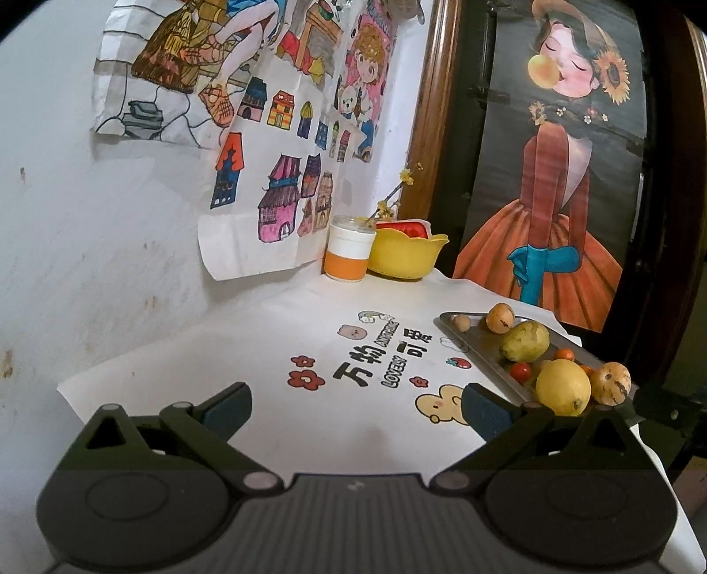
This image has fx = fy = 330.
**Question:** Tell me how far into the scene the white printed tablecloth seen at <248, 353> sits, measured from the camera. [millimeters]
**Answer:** 282 mm

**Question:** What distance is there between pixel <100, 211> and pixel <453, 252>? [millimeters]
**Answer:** 964 mm

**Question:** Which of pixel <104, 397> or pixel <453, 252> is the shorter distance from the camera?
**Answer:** pixel <104, 397>

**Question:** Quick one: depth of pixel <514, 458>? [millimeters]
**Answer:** 66 mm

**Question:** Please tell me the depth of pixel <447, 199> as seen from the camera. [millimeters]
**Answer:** 954 mm

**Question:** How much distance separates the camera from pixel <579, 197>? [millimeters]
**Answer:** 827 mm

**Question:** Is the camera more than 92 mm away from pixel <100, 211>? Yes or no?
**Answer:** yes

